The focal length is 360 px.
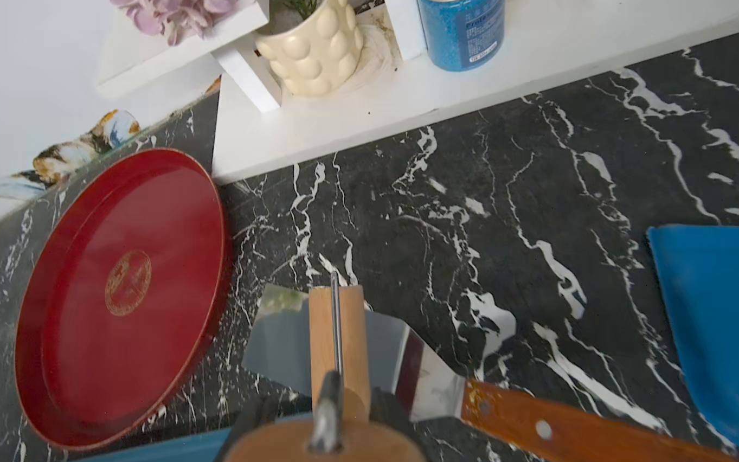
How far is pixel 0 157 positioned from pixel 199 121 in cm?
33.1

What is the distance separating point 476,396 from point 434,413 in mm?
146

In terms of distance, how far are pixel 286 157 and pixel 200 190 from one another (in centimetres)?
11.7

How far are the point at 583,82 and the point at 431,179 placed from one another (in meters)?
0.137

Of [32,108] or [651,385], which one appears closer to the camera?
[651,385]

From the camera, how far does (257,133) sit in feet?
1.246

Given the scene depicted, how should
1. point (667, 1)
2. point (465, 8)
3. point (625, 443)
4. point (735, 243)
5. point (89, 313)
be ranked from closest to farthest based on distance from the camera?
point (625, 443) < point (735, 243) < point (465, 8) < point (667, 1) < point (89, 313)

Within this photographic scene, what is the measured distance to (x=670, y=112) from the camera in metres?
0.283

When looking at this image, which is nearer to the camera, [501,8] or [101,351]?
[501,8]

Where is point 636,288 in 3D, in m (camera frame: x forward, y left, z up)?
(0.257, -0.165, -0.032)

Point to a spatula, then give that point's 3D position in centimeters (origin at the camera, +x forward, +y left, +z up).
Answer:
(607, 447), at (17.1, -9.6, -8.2)

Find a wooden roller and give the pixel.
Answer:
(337, 347)

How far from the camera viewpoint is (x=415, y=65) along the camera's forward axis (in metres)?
0.344

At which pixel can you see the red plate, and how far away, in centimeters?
[123, 295], 38.9 centimeters

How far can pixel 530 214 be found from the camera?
0.949 feet

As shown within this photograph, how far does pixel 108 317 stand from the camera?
15.26 inches

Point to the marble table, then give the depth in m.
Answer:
[551,155], 0.298 m

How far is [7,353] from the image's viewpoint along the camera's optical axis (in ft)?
1.385

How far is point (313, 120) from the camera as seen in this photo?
36.2 cm

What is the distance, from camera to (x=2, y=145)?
0.454 metres

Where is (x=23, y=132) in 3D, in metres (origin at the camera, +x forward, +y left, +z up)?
(0.450, 0.494, 0.131)
